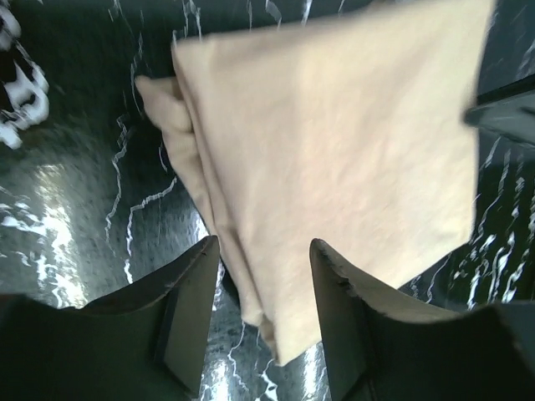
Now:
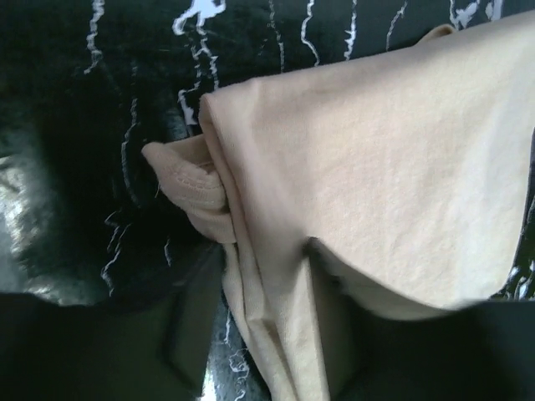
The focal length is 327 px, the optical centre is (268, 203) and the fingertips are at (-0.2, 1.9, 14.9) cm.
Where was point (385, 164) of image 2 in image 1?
[325, 106]
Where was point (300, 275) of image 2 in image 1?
[253, 183]
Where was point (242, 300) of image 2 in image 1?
[209, 206]
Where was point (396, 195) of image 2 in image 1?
[338, 132]
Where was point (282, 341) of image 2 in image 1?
[240, 239]
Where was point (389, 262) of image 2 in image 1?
[337, 191]
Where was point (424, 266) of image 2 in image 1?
[370, 198]
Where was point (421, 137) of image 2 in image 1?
[356, 85]
